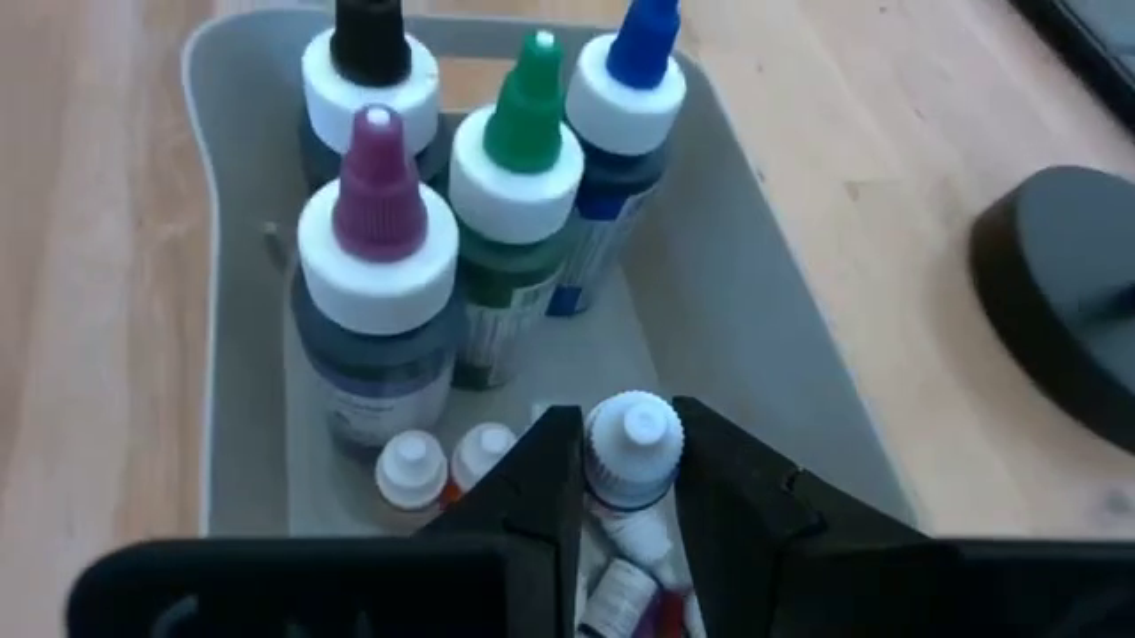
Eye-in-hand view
Input: A horizontal line sweeps up the photo from the bottom edge. Which of the small bottle located at <518, 153> or the white cap located at <412, 463> does it touch first?
Output: the white cap
Input: In top-left-origin pixel coordinates, would checking whether the y of the white cap located at <412, 463> is below the y of the small bottle located at <518, 153> numerically return true?
Output: no
